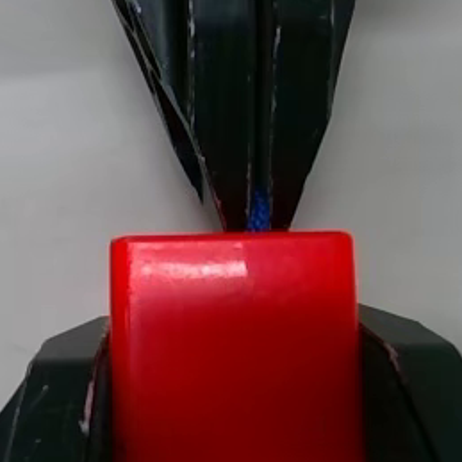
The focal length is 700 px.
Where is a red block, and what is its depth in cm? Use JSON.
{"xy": [236, 339], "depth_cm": 8.0}
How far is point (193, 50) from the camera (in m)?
0.08
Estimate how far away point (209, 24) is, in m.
0.08
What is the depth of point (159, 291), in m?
0.08
